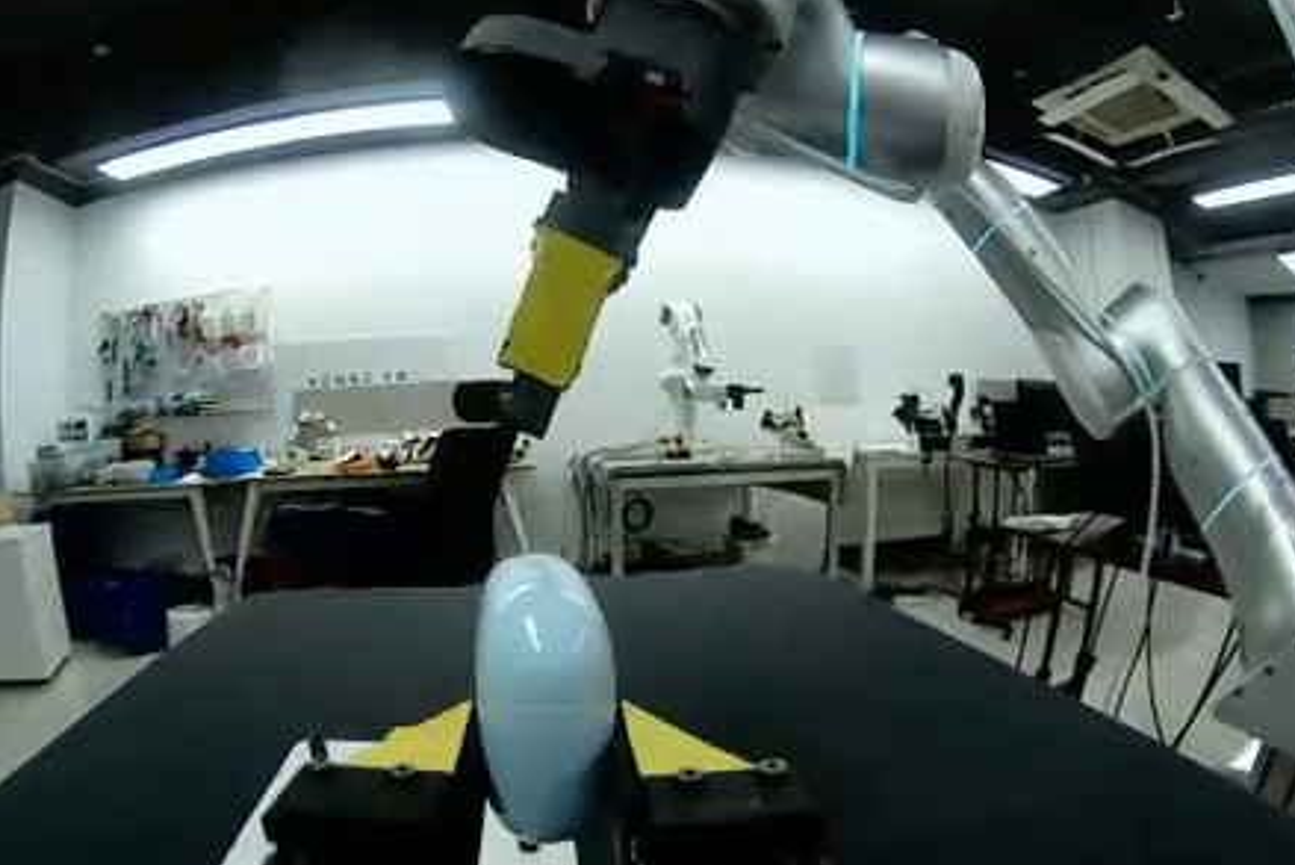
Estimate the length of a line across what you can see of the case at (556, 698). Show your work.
True span ~ 2.3 cm
Opposite edges: (476, 698), (618, 698)
Apparent span = 618 - 476 = 142 px
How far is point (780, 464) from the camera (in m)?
2.296
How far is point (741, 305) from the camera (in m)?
3.095
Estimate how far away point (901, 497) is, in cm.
323.1
